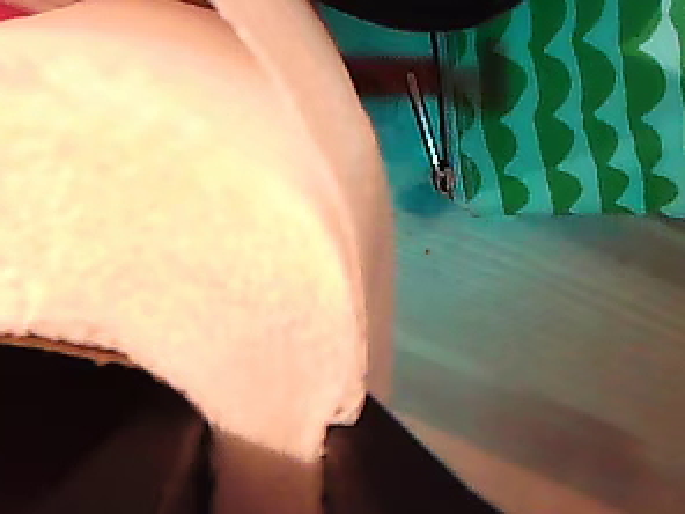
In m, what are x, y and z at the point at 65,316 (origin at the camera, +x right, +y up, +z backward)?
(-0.028, -0.006, -0.105)

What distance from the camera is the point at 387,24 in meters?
0.273

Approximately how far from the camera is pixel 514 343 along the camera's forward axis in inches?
13.26

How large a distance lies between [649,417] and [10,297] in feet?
0.905

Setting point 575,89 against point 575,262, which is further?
point 575,262

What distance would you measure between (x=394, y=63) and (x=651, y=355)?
0.396ft

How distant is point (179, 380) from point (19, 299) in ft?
0.060

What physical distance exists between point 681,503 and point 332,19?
0.617 feet

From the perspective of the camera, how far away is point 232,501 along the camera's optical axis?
113 mm

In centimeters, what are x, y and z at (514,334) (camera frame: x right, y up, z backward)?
(5.3, -2.4, -33.6)

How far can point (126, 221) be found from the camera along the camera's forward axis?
0.101m

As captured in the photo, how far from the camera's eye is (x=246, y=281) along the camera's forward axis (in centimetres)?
10.4

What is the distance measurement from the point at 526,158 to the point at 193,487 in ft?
0.709

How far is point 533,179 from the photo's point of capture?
309 millimetres

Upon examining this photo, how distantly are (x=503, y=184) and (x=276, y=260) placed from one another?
0.707ft

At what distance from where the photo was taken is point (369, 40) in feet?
1.023

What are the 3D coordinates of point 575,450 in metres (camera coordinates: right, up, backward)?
(0.072, -0.060, -0.345)

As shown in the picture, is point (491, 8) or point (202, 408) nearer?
point (202, 408)

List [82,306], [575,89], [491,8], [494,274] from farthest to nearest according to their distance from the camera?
[494,274], [575,89], [491,8], [82,306]

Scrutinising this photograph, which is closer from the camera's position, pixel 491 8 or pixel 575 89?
pixel 491 8

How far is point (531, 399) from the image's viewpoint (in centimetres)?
34.1

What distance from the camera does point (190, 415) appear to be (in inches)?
4.41

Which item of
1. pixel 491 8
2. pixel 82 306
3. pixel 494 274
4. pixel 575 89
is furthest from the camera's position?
pixel 494 274
